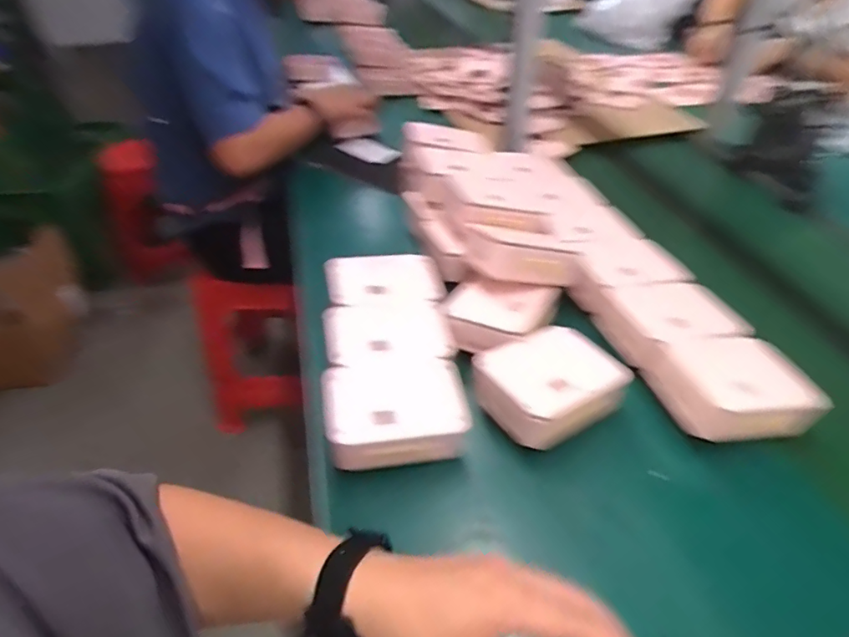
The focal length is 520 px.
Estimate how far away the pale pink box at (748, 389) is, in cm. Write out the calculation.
Opposite edges: (649, 389), (821, 389)
Physical size: about 17.3 cm
Size in pixels = 821 - 649 = 172 px
Distance from the camera = focal length * physical size / size in pixels = 520 * 17.3 / 172 = 52.3 cm
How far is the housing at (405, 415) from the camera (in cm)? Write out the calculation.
Opposite edges: (323, 416), (471, 416)
Physical size: about 15.1 cm
Size in pixels = 471 - 323 = 148 px
Distance from the camera = focal length * physical size / size in pixels = 520 * 15.1 / 148 = 53.1 cm
